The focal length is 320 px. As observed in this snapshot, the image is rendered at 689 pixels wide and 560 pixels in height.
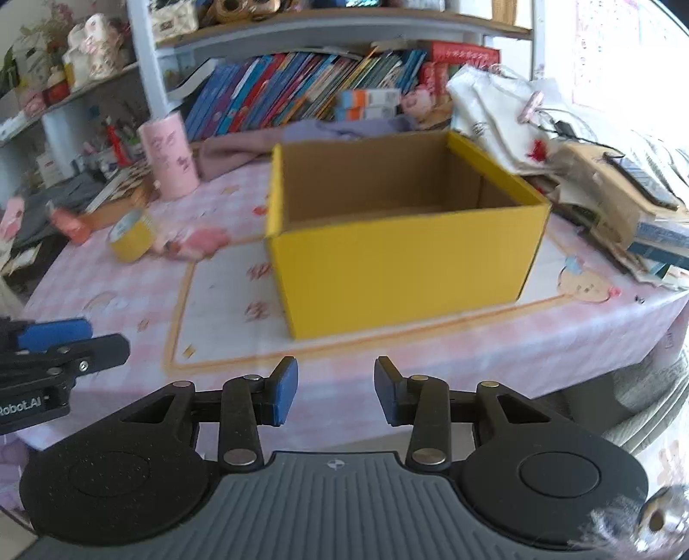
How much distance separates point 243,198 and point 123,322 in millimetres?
293

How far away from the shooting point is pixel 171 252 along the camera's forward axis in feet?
1.320

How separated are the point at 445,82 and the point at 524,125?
1.082 feet

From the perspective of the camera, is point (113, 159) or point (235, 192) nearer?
point (235, 192)

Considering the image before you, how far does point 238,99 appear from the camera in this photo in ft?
2.200

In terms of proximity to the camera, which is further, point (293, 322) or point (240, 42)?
point (240, 42)

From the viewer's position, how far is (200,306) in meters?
0.339

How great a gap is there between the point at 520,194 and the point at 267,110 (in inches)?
25.93

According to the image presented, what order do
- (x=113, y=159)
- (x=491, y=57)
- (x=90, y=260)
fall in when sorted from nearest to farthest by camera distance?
(x=90, y=260), (x=491, y=57), (x=113, y=159)

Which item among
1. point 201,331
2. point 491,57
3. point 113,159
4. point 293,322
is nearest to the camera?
point 293,322

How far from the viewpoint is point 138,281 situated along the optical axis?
0.384 m

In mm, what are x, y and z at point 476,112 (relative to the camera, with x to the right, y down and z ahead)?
(278, -336, 510)

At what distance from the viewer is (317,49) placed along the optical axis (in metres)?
0.612

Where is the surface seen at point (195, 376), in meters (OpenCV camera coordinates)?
(-0.128, 0.084, 0.272)

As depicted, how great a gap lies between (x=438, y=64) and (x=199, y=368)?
0.864 meters

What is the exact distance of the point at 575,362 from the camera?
0.312 meters

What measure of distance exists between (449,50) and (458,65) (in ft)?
0.182

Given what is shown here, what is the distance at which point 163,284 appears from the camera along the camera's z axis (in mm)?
373

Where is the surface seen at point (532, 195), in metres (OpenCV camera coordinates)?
(0.182, -0.082, 0.243)

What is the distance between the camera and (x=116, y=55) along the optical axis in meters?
0.496

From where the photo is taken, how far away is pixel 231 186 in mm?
571

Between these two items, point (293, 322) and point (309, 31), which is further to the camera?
point (309, 31)

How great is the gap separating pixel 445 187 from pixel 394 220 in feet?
0.870
